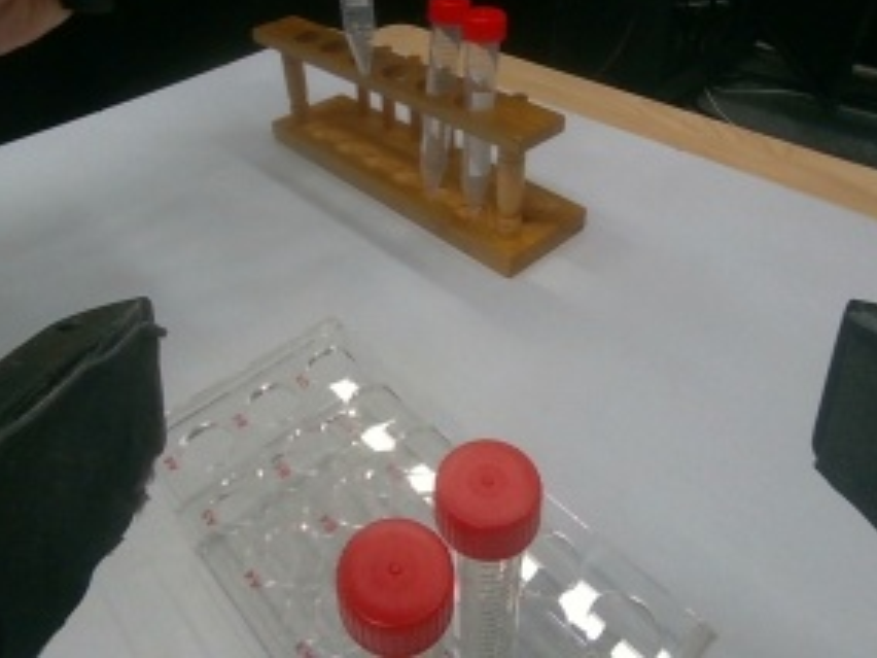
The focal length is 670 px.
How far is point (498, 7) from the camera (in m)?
1.745
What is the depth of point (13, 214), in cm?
45.0
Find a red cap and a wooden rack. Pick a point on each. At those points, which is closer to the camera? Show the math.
Red cap: pixel (393, 563), depth ≈ 11.6 cm
Wooden rack: pixel (350, 134), depth ≈ 48.1 cm
Comparison: 11.6 < 48.1
Closer to the camera: red cap
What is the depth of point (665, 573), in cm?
24.1
